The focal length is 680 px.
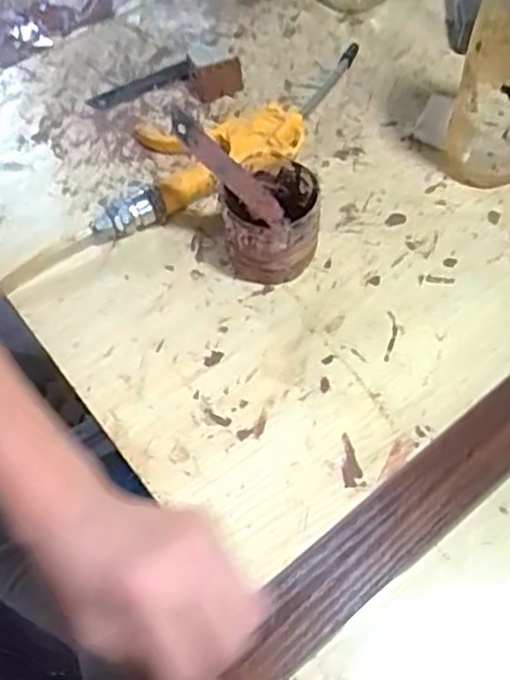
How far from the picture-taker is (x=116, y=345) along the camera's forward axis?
1.561ft

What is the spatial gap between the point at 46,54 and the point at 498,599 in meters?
0.574

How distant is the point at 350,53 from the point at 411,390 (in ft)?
1.029

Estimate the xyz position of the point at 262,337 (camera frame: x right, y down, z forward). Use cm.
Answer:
(0.5, 0.4, 47.6)

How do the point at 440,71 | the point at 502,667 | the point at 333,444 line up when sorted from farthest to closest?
the point at 440,71 > the point at 333,444 > the point at 502,667

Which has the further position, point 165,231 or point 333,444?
point 165,231

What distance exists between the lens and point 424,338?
1.538ft

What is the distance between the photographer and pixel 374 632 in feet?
1.153

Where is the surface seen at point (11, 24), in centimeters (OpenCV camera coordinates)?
(-21.5, -26.3, 70.7)

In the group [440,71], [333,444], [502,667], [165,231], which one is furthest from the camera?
[440,71]

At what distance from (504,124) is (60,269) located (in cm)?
31.5

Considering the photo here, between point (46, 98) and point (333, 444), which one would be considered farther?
point (46, 98)

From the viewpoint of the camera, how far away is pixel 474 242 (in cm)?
51.4

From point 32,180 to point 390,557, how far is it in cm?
39.8

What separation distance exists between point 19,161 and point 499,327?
382mm

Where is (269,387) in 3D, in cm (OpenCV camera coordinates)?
(1.0, 3.5, 45.0)

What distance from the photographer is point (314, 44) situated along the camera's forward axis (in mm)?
648

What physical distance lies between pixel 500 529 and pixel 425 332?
145 mm

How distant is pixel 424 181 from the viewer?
0.547 m

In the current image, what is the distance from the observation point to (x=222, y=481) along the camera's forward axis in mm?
411

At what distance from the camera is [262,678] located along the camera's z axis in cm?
32.4

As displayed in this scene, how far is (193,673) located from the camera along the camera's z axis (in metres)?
0.280
